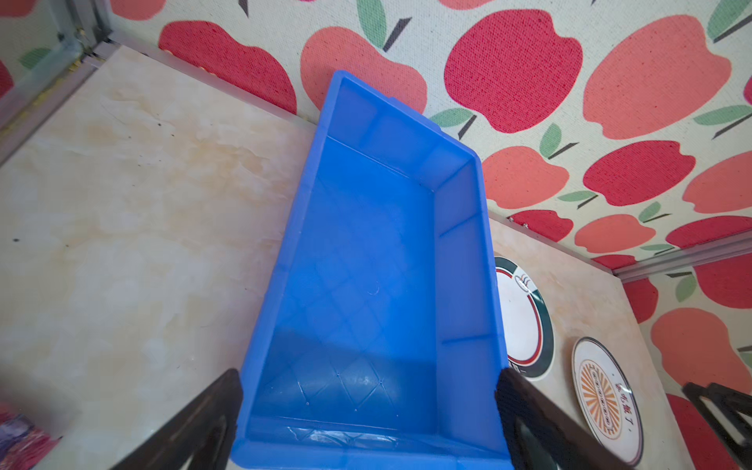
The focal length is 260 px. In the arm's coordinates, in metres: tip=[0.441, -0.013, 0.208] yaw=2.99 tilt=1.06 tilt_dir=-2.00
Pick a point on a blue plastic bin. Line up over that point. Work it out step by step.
Blue plastic bin: at (374, 364)
Where the gripper would land: (276, 389)
Error right in the picture: about 0.097 m
Error up in the picture: about 0.021 m
Picture right, in the arm's axes = (cos(yaw), sin(yaw)) = (cos(2.99), sin(2.99)) = (-0.989, 0.151)
Picture up, in the arm's axes = (-sin(yaw), cos(yaw)) = (-0.151, -0.989)
Move = error right * picture right + error up * picture up = 0.097 * (-0.989, 0.151) + 0.021 * (-0.151, -0.989) = (-0.099, -0.006) m
New position = tip + move = (0.441, -0.013) + (-0.099, -0.006) = (0.342, -0.019) m
Length of the move = sqrt((-0.099)^2 + (-0.006)^2) = 0.099 m
Lined up already (within 0.02 m)? 0.099 >= 0.02, so no
